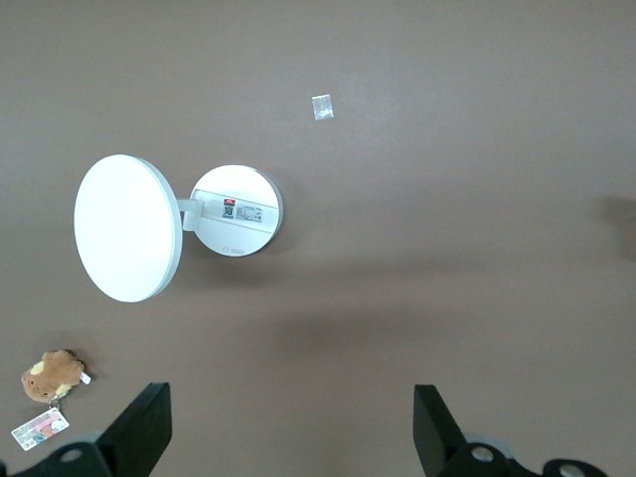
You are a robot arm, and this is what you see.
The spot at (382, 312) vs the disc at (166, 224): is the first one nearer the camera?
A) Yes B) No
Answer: B) No
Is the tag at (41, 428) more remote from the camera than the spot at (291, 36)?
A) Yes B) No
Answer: A) Yes
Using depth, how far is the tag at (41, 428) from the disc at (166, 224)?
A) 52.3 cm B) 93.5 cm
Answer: A) 52.3 cm
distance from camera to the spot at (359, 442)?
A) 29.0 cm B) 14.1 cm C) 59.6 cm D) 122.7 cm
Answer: C) 59.6 cm
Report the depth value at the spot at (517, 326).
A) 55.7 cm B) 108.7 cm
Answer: A) 55.7 cm
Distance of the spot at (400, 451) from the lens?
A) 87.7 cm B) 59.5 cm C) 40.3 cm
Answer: B) 59.5 cm
